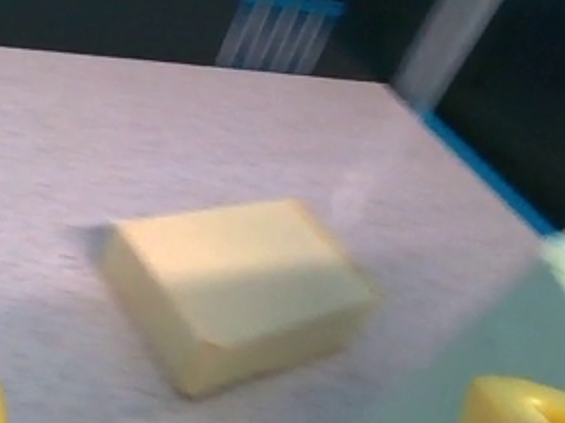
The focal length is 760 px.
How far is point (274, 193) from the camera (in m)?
0.632
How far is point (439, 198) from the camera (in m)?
0.738
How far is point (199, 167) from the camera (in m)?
0.620
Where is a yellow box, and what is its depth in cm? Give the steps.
Pixel: (241, 292)
Edges: (215, 207), (269, 374)
Span in the image = √((269 − 215)² + (374 − 207)²) = 176 px
True span ≈ 11.2 cm
Depth = focal length × true span / span in the image = 760 × 11.2 / 176 = 48.4 cm
